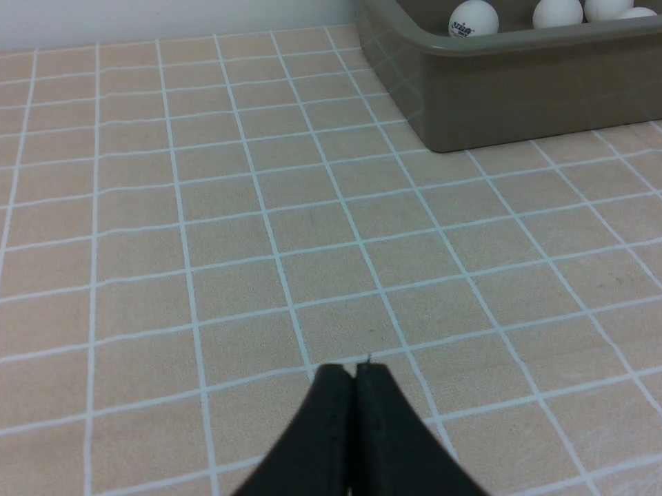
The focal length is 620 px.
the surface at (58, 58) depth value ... 50.1 cm
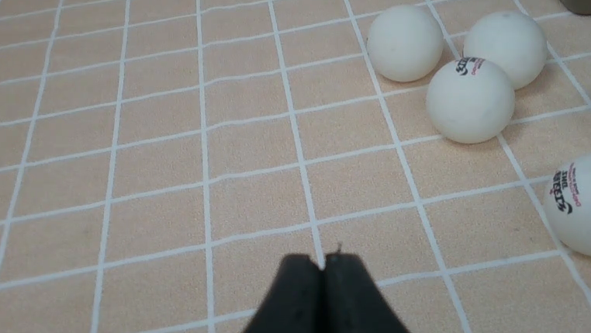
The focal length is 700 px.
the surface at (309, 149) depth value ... 34.0 cm
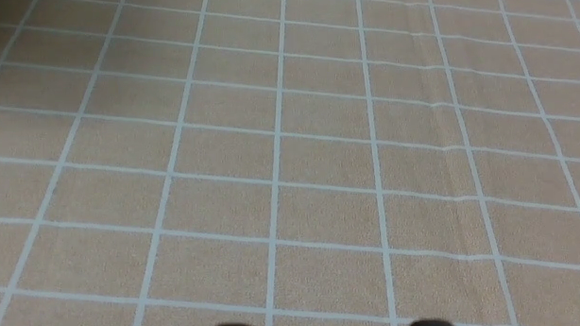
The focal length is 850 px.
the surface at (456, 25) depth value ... 53.2 cm
